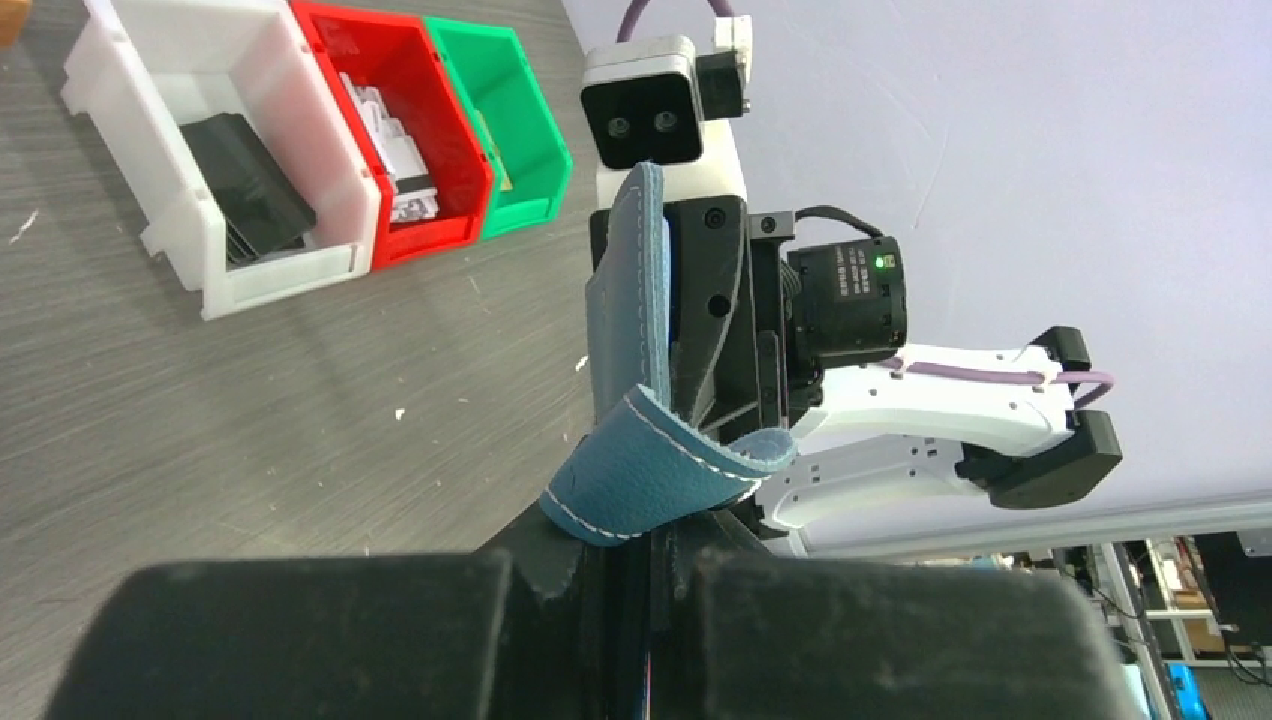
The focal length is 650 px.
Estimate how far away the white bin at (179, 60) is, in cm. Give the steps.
Physical size ≈ 13.4 cm
Opposite edges: (128, 184), (327, 86)
Size in pixels = √((327 − 128)² + (184 − 86)²) = 222 px
Depth = focal length × physical size ÷ size in pixels = 650 × 13.4 ÷ 222 = 39.2 cm
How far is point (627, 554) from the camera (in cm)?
7.8
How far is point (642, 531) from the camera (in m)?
0.086
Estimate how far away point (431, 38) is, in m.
0.530
